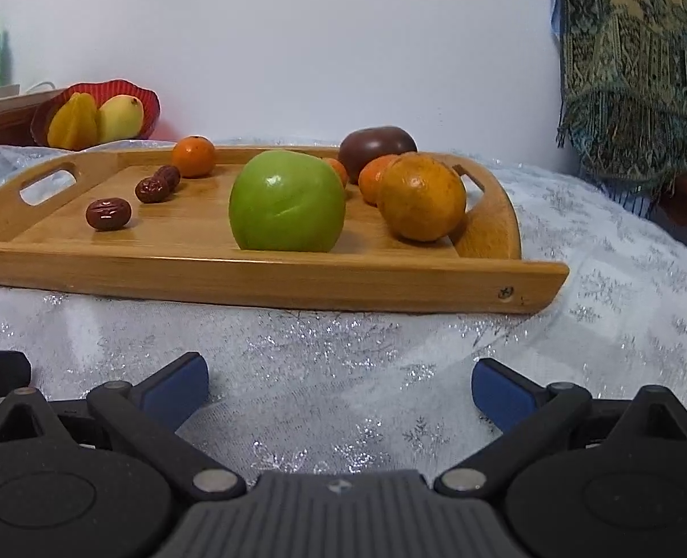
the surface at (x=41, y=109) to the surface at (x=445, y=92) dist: 69.5cm
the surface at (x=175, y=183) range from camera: 31.9cm
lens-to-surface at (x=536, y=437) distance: 6.9cm
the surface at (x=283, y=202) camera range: 18.7cm
